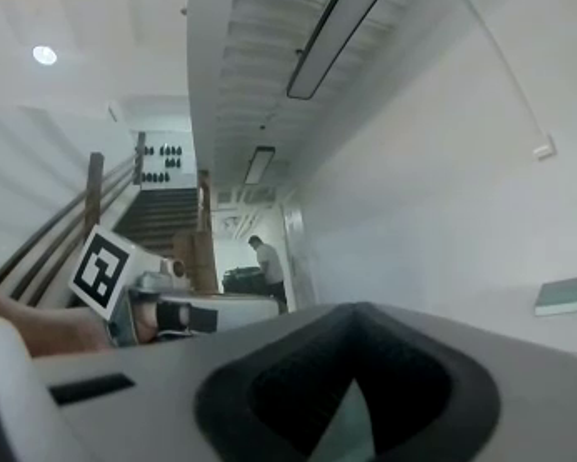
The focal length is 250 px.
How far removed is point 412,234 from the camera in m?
1.522

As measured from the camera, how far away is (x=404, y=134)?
4.769 feet

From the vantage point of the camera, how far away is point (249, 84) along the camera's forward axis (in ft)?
6.407

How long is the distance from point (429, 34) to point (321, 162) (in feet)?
5.783

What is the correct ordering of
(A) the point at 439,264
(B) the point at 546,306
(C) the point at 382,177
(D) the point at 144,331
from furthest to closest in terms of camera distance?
(C) the point at 382,177, (A) the point at 439,264, (B) the point at 546,306, (D) the point at 144,331

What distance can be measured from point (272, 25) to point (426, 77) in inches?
42.71

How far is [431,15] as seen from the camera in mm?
1006

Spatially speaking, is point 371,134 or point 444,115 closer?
point 444,115

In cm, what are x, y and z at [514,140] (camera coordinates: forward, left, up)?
(77.0, -97.9, 36.5)

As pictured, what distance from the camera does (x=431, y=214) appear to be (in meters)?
1.342

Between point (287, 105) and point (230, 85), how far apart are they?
0.615m

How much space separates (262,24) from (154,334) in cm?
182.4

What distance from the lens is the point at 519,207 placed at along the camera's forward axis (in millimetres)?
813

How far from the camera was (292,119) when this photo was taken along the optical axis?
257.0cm

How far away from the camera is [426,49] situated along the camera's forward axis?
1.118m

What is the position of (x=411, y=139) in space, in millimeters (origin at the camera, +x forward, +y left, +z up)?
(1400, -773, 577)

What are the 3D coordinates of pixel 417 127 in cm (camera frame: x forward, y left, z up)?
(132.4, -78.8, 63.1)

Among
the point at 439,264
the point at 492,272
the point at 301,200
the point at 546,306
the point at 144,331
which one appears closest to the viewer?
the point at 144,331

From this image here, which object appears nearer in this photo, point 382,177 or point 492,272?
point 492,272

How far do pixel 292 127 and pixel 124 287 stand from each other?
9.199 feet

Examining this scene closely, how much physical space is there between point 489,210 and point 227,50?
197.6cm

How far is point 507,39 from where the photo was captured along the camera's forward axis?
64.5cm

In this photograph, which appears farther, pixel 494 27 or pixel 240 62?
pixel 240 62
